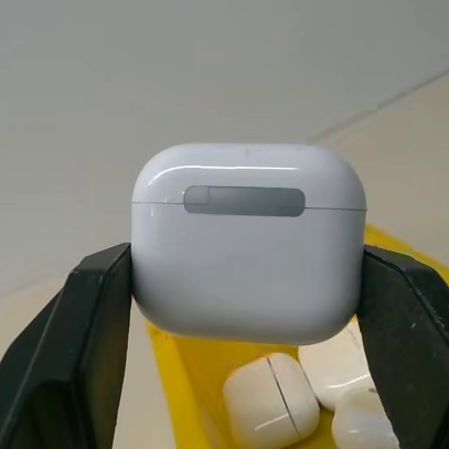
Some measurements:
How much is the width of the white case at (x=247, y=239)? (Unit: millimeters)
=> 48 mm
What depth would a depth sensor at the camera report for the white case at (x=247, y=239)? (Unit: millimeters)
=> 87 mm
